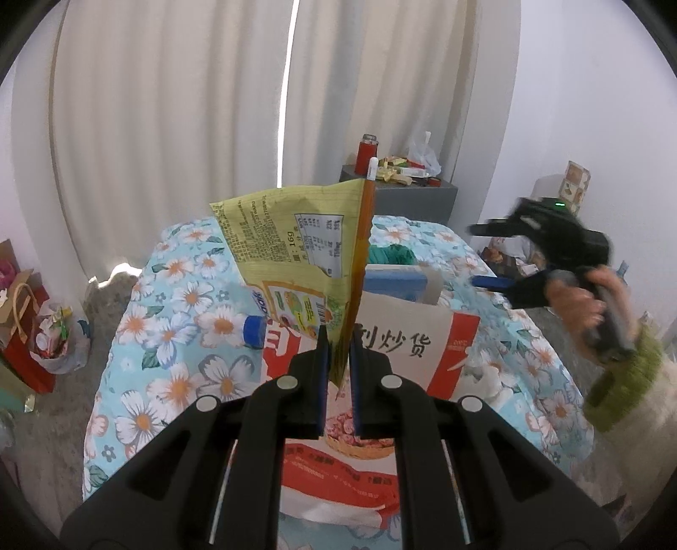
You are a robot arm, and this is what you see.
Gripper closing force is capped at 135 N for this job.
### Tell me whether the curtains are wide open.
No, they are drawn, with only a narrow gap of light between them.

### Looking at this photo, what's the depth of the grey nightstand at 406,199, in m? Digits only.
1.058

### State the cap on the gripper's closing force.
135 N

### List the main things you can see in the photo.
A gripper holding a yellow packet, a red-and-white bag, a flowery bed cover, curtains, a grey stand with items on it, and a hand holding a black device.

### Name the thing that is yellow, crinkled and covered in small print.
It is a plastic food packet.

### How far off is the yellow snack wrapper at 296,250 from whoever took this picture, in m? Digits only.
0.112

